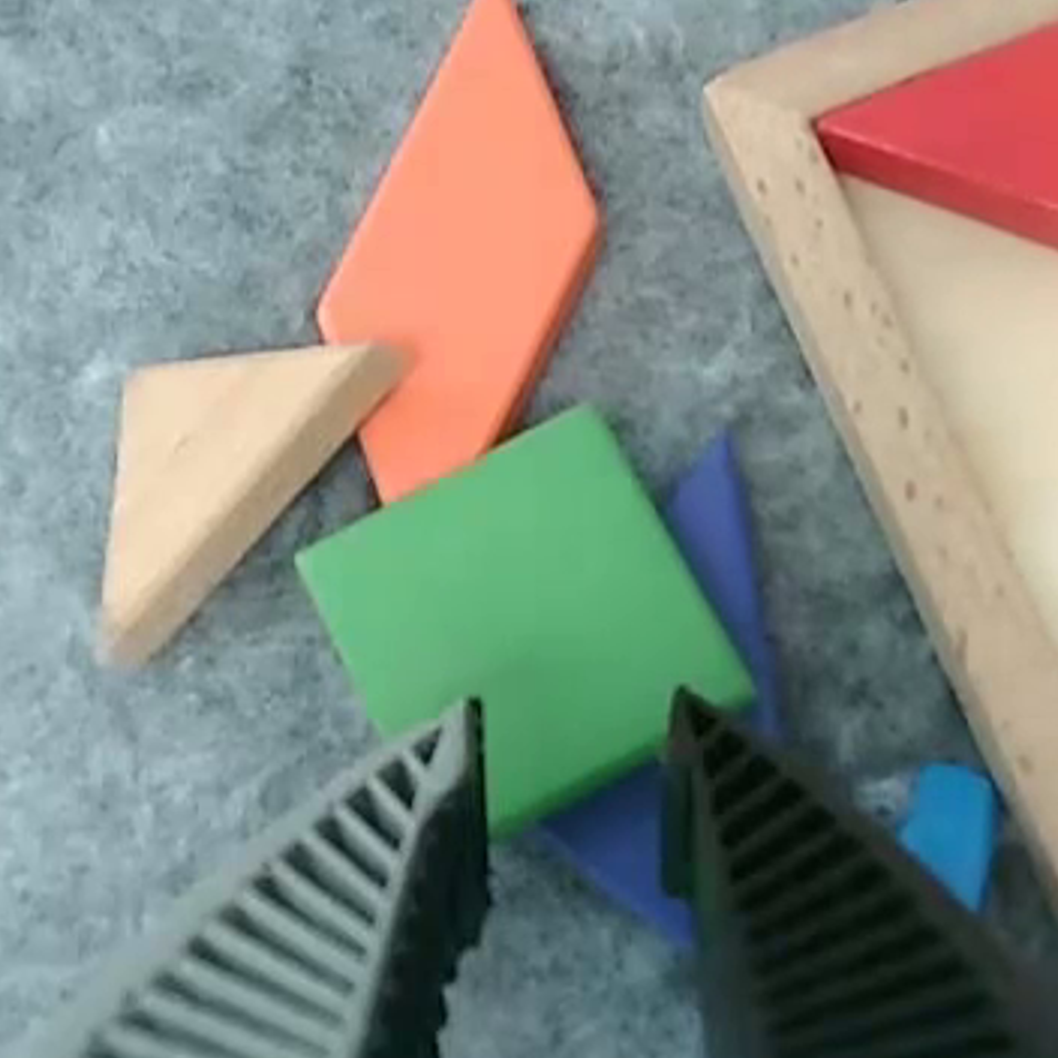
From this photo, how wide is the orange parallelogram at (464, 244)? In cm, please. 2.7 centimeters.
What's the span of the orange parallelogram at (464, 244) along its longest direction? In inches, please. 1.9 inches.
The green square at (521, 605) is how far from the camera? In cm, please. 13.7 centimeters.
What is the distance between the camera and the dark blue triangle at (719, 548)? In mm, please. 147 millimeters.
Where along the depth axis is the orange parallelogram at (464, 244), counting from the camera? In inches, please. 6.2 inches.
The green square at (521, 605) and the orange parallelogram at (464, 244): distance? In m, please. 0.047 meters.
